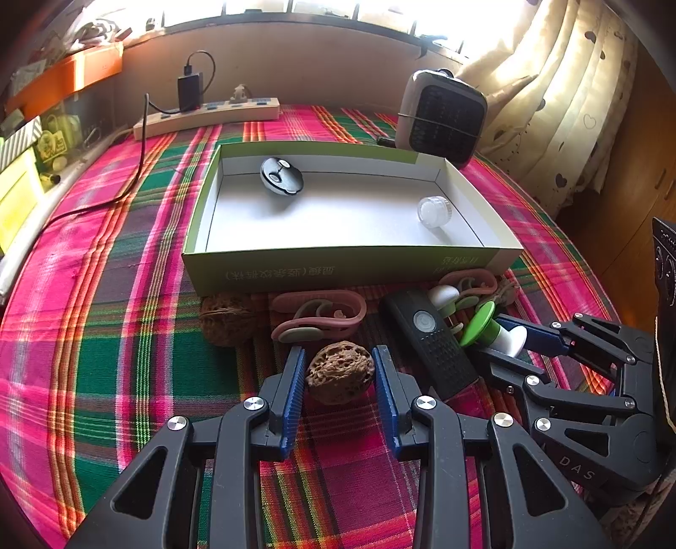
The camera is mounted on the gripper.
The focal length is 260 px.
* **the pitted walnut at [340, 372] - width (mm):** 30
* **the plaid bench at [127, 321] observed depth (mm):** 119
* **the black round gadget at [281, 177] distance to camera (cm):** 19.6
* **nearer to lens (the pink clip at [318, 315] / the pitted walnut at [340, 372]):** pitted walnut
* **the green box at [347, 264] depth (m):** 0.142
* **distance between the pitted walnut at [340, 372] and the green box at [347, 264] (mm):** 62
